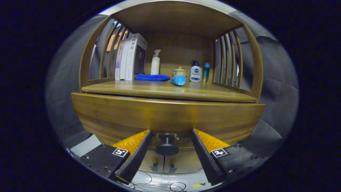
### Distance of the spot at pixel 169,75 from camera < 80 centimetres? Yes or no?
yes

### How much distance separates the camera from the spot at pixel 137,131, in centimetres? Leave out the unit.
14.5

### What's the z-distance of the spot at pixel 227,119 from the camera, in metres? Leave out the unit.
0.144

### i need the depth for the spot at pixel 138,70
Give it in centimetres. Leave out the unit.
41.4

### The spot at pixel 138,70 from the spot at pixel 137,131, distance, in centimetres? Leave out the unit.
38.1

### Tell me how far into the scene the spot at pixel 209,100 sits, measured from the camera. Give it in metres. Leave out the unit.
0.142

